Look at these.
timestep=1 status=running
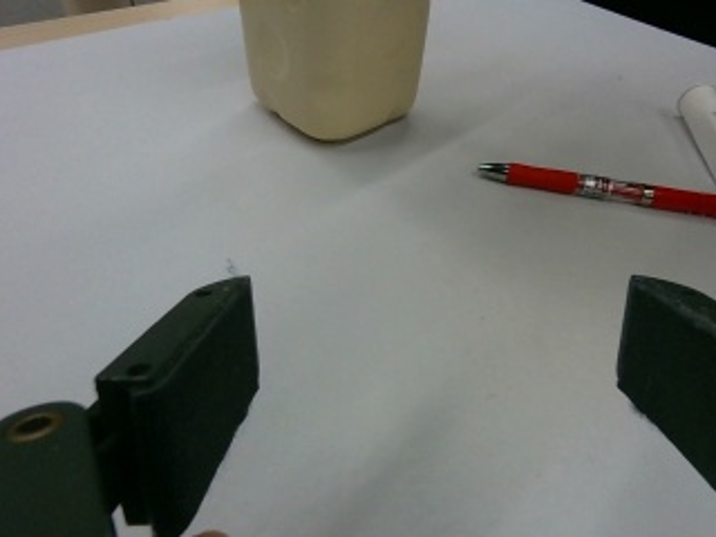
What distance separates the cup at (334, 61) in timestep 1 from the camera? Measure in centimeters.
24.7 centimetres.
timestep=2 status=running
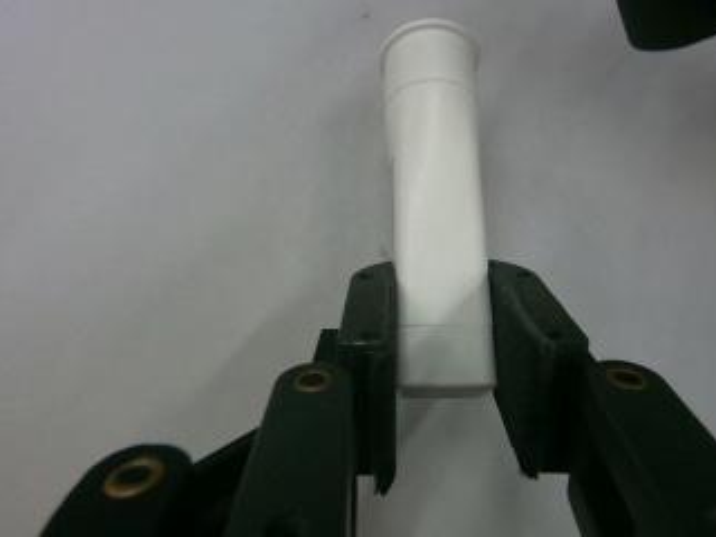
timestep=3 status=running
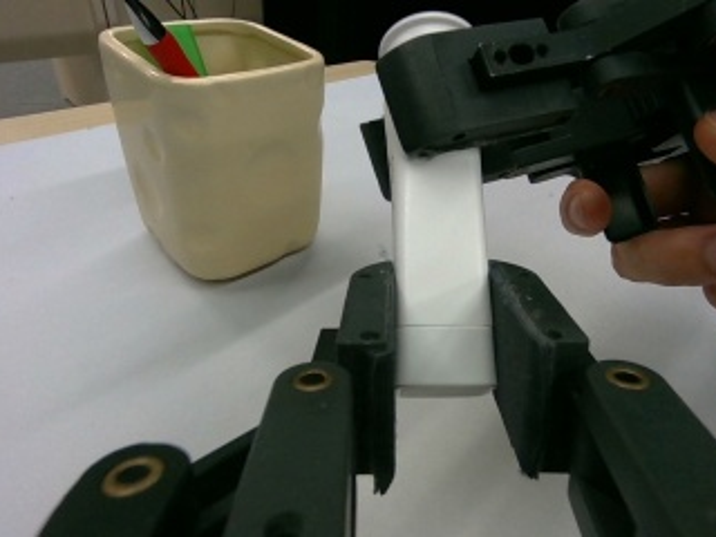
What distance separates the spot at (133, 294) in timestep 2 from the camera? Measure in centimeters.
The spot at (133, 294) in timestep 2 sits about 13.5 centimetres away.
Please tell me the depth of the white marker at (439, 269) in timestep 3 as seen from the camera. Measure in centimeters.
Close to 9.2 centimetres.
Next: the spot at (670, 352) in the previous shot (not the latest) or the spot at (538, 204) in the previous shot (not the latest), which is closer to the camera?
The spot at (670, 352) in the previous shot (not the latest), by the look of it.
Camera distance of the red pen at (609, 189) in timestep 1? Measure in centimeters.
The red pen at (609, 189) in timestep 1 sits about 25.9 centimetres away.
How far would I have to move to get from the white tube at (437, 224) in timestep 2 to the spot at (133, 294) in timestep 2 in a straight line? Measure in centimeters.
Just about 8.8 centimetres.
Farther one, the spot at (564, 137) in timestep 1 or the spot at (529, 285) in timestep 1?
The spot at (564, 137) in timestep 1.
